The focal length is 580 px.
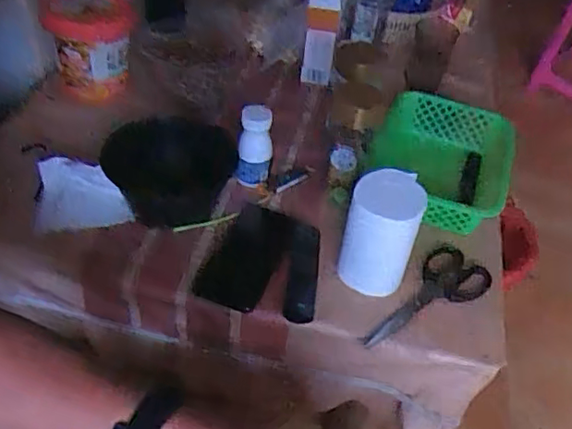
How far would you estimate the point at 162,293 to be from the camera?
682 millimetres

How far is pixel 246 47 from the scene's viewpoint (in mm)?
1068

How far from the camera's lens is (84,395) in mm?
384

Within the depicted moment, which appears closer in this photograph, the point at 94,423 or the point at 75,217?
the point at 94,423

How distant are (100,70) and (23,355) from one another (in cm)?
59.7

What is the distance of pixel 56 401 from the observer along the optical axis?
38.1cm

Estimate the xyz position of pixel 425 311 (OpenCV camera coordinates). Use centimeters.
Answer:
(16.3, 11.3, 68.4)

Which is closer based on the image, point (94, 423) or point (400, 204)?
point (94, 423)

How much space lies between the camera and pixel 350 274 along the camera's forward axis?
2.279 feet

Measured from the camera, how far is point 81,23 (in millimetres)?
863

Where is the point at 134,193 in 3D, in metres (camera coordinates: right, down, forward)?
(-0.193, -0.026, 0.744)

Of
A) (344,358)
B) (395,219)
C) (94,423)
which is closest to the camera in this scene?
(94,423)

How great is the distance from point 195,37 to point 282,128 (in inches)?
10.68

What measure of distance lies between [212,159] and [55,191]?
20.6 centimetres

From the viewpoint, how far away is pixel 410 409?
0.696 meters

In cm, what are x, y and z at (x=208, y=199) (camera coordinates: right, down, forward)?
(-9.9, -1.9, 74.3)

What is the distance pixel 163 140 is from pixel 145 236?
0.126m

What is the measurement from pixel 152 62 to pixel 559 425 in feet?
3.266

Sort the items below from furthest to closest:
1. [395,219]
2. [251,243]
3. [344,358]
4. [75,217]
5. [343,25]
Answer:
[343,25] > [251,243] > [75,217] > [344,358] > [395,219]

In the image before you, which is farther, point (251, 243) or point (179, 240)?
point (251, 243)

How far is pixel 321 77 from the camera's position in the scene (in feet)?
3.352

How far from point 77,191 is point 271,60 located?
0.456 metres

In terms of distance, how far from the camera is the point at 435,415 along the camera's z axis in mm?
689
